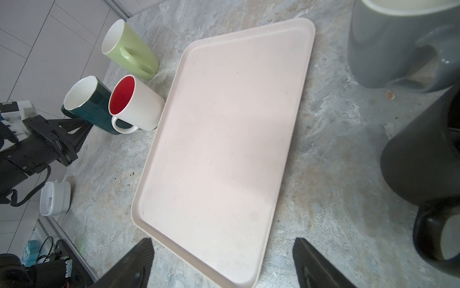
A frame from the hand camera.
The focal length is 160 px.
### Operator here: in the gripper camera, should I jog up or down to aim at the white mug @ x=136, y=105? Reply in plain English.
It has to go up to point at the white mug @ x=136, y=105.

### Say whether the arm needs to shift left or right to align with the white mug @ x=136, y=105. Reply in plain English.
Going by the photo, left.

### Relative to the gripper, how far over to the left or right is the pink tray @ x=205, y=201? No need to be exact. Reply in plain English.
For the pink tray @ x=205, y=201: 3 cm left.

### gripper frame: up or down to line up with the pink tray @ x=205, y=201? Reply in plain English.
For pointing at the pink tray @ x=205, y=201, the required vertical shift in the gripper's own frame is down.

